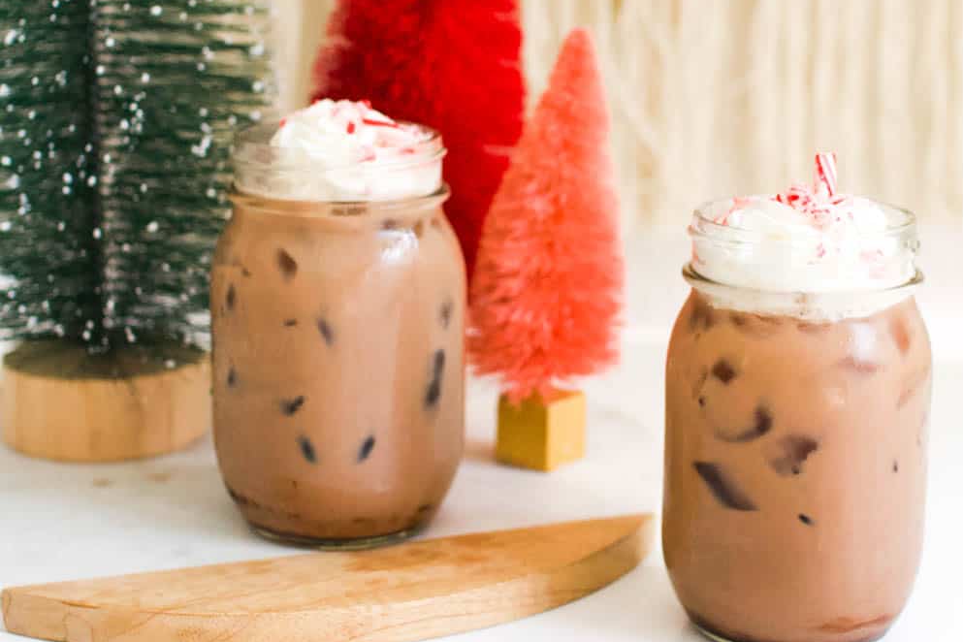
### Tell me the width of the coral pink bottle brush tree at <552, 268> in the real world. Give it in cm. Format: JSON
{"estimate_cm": 5.1}

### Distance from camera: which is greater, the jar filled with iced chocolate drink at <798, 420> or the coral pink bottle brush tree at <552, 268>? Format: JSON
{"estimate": "coral pink bottle brush tree"}

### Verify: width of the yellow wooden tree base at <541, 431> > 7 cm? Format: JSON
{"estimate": false}

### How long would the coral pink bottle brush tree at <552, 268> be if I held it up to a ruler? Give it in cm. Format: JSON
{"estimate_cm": 15.5}

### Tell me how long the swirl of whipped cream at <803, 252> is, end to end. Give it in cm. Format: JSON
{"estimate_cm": 6.4}

